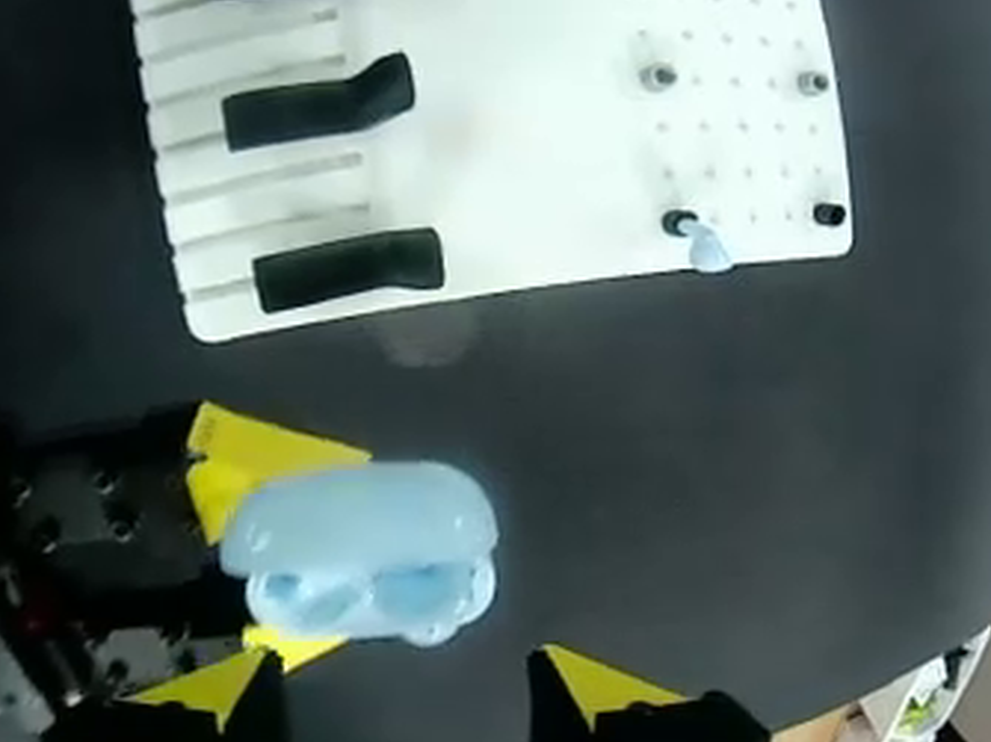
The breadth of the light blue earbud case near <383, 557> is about 47 mm.
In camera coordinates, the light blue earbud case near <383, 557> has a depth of 101 mm.
